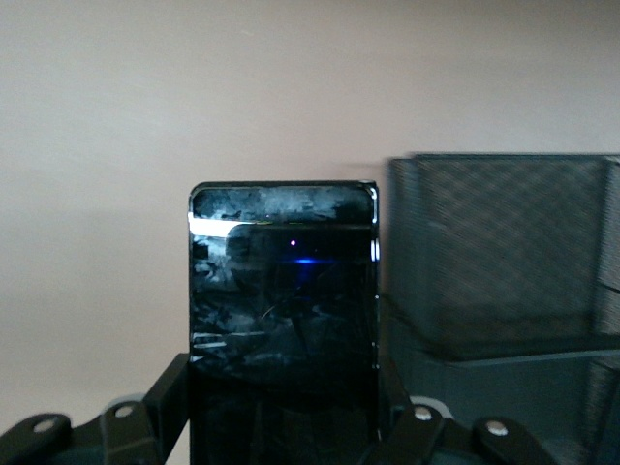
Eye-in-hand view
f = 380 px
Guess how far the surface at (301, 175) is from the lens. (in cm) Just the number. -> 36
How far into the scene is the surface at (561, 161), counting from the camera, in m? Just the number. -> 0.38
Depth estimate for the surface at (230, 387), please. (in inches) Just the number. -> 5
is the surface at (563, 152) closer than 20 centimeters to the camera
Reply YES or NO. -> NO
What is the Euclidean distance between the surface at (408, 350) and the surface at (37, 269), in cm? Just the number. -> 37
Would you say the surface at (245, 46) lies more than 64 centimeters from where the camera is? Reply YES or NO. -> NO
